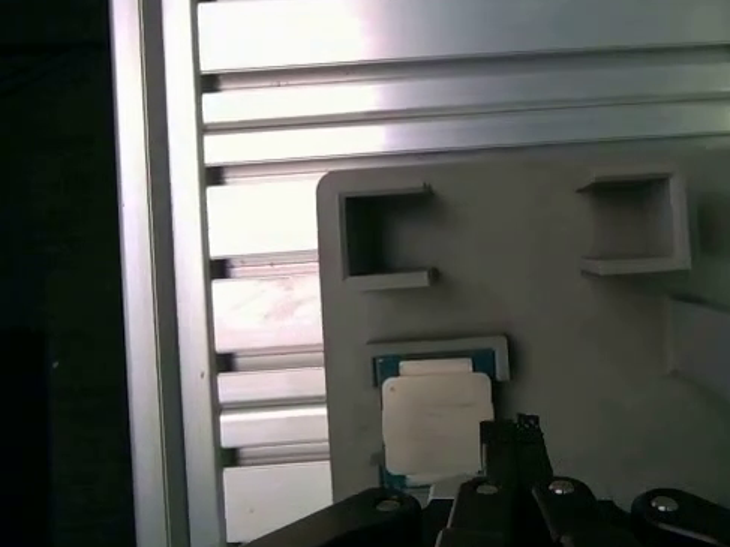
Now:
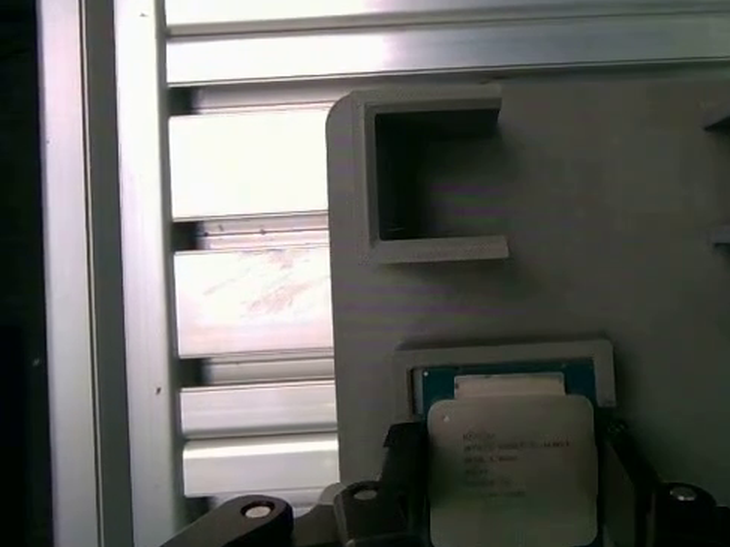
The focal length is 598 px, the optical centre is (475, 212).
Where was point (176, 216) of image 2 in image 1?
[212, 256]
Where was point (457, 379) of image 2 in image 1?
[402, 363]
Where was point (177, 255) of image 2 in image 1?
[214, 282]
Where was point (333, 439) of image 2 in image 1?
[322, 407]
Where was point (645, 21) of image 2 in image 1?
[535, 115]
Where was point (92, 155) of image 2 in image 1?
[153, 214]
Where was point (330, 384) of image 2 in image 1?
[319, 369]
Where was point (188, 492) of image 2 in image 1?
[223, 444]
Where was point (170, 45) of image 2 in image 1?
[206, 137]
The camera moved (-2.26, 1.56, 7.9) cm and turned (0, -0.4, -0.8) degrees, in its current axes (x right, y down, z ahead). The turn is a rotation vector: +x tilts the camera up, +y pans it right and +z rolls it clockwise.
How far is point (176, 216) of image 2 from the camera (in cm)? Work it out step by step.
Match in image 1: (212, 256)
Lens distortion: small
With the camera's turn undone = (212, 256) rotated by (0, 0.4, 0.8) degrees = (216, 252)
Shift in x = 216 - 176 = 40 px
Pixels from centre = 216 - 475 = -259 px
Depth = (focal length · move right - pixels from centre · move ahead) / shift = (598 · (-2.26) - (-259) · 7.9) / 40 = (-1351.48 - (-2046.1)) / 40 = 694.62 / 40 = 17.4 cm
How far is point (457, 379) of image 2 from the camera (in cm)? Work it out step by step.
Match in image 1: (402, 363)
Lens distortion: small
With the camera's turn undone = (402, 363) rotated by (0, 0.4, 0.8) degrees = (404, 362)
Shift in x = 404 - 457 = -53 px
Pixels from centre = 404 - 475 = -71 px
Depth = (focal length · move right - pixels from centre · move ahead) / shift = (598 · (-2.26) - (-71) · 7.9) / (-53) = (-1351.48 - (-560.9)) / (-53) = -790.58 / (-53) = 14.9 cm
